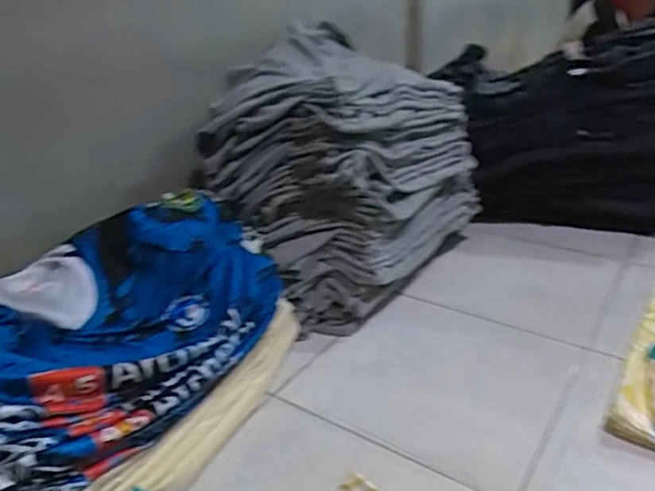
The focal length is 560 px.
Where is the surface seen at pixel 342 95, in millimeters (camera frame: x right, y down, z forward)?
(22, -228, 860)

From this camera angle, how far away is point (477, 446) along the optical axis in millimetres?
803

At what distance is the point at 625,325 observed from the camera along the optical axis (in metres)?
1.038

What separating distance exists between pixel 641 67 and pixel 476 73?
1.132 feet

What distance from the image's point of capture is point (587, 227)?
1.330 m

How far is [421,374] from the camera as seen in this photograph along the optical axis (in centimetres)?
93.4

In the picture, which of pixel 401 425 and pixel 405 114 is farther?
pixel 405 114

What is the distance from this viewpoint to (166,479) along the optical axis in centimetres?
69.4

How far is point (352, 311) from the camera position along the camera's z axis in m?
1.028

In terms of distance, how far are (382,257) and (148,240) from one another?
41.3 cm

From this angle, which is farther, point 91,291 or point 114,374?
point 91,291

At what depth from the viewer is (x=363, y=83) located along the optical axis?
94.6 cm

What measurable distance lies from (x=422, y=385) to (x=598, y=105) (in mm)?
719

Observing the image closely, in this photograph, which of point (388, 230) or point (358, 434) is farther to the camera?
point (388, 230)

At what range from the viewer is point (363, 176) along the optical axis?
947 millimetres

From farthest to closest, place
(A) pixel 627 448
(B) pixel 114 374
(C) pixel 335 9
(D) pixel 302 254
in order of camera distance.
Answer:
1. (C) pixel 335 9
2. (D) pixel 302 254
3. (A) pixel 627 448
4. (B) pixel 114 374

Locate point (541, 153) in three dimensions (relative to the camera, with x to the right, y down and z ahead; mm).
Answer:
(477, -205, 1256)

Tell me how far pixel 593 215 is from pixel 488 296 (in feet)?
1.150

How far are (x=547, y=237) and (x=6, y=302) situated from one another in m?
1.116

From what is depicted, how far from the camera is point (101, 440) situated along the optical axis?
611mm

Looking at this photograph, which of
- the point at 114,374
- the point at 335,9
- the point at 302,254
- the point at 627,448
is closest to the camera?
the point at 114,374

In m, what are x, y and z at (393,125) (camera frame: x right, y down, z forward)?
(0.118, -0.212, 0.999)

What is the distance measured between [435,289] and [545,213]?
1.184 ft
